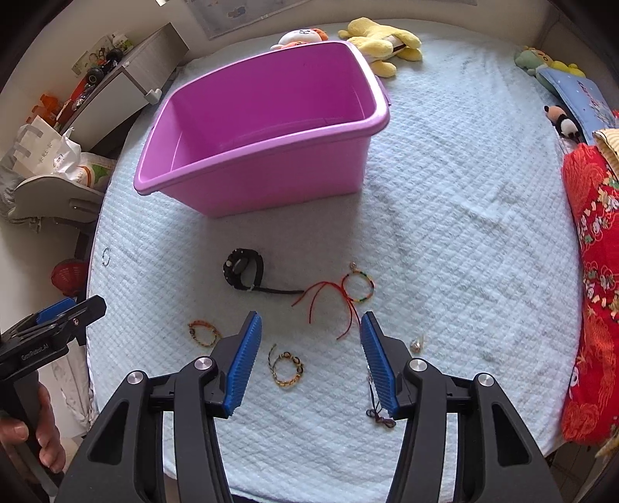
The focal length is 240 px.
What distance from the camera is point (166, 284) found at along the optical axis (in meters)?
0.431

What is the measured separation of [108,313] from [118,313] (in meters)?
0.058

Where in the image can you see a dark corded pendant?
(379, 412)

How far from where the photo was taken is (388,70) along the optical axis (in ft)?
1.408

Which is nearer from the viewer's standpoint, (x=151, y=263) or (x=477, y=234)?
(x=477, y=234)

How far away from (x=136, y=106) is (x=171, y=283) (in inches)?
27.00

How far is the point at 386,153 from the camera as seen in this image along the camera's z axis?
397 mm

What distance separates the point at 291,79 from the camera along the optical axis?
341 millimetres

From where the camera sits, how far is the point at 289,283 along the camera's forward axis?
1.247 feet

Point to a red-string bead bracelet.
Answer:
(358,286)

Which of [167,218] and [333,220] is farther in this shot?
[167,218]

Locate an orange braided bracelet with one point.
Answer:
(203, 333)

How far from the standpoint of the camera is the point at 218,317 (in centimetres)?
39.3

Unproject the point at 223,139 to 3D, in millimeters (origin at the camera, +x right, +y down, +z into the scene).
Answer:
(-200, -287, 466)

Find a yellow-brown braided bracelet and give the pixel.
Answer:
(287, 368)

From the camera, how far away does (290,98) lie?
1.268 feet

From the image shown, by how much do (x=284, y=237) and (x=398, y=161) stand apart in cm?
25.3

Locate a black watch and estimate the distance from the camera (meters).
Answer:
[244, 268], 0.398 meters

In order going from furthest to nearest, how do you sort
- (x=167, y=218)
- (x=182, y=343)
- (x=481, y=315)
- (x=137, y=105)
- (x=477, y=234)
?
(x=137, y=105) > (x=167, y=218) > (x=182, y=343) > (x=477, y=234) > (x=481, y=315)

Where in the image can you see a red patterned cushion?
(596,310)

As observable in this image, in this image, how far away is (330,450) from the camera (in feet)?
0.992

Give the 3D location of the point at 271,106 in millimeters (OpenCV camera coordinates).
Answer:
(-80, -320, 401)

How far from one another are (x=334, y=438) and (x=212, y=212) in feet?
1.457
